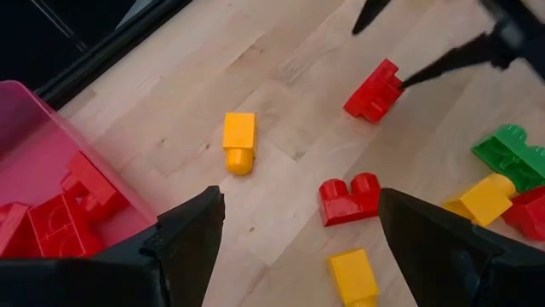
Q: I'd like to know the distance between the small yellow brick at pixel (483, 203) and the yellow block at pixel (351, 269).
A. 80 millimeters B. 137 millimeters C. 236 millimeters D. 46 millimeters
A: B.
Q: Is the red block at pixel (370, 103)'s width bigger than 80 millimeters?
A. Yes B. No
A: B.
Q: How long is the red block at pixel (370, 103) in actual size?
A. 40 millimeters B. 57 millimeters C. 114 millimeters D. 81 millimeters
A: B.
Q: Which one is less deep in the scene, the red block at pixel (370, 103) or the small yellow brick at pixel (483, 203)?
A. the red block B. the small yellow brick
A: B.
